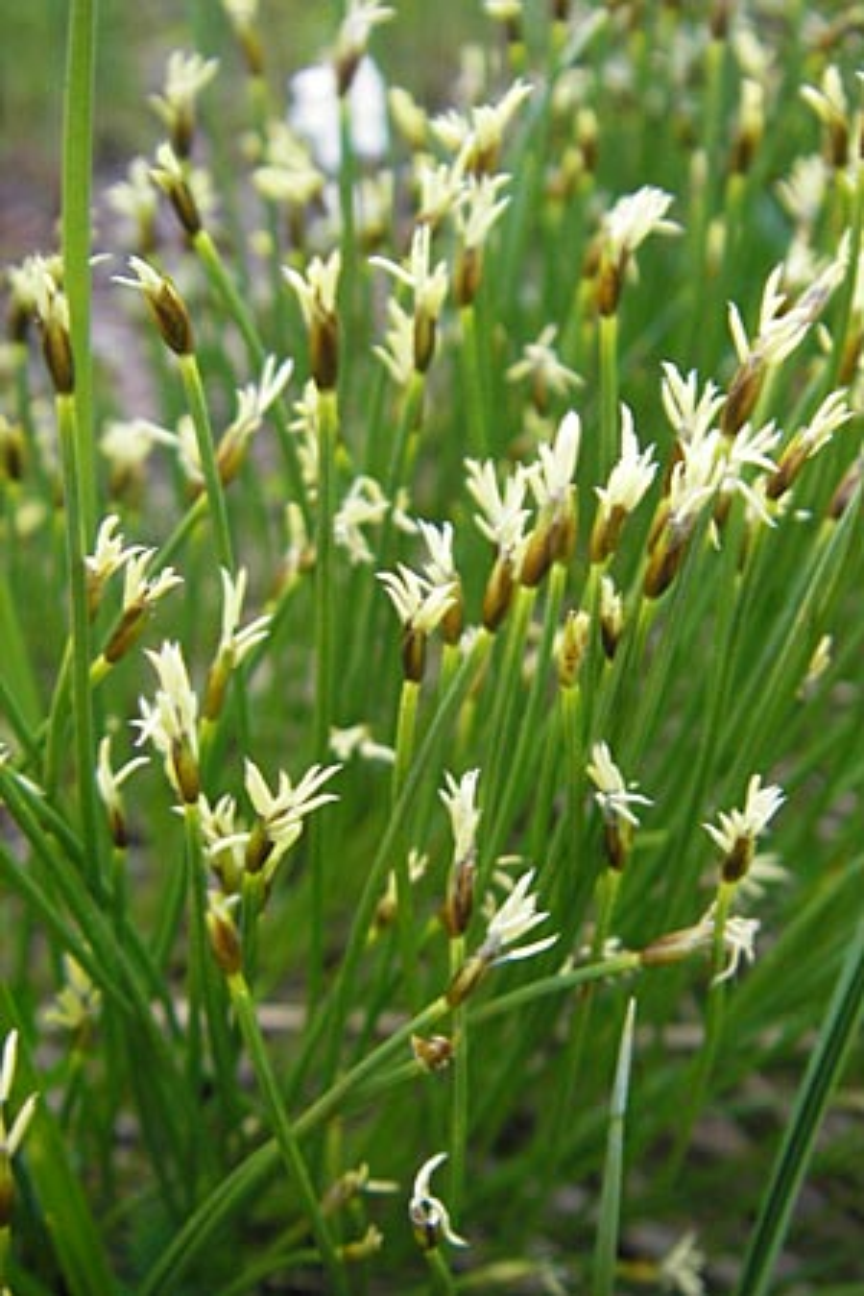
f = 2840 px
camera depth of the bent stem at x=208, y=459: 25.5 centimeters
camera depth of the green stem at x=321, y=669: 26.3 centimeters
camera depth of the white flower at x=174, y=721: 23.6 centimeters
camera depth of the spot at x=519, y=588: 24.8 centimeters
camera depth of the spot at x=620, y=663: 24.8 centimeters
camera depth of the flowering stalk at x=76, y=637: 24.4 centimeters
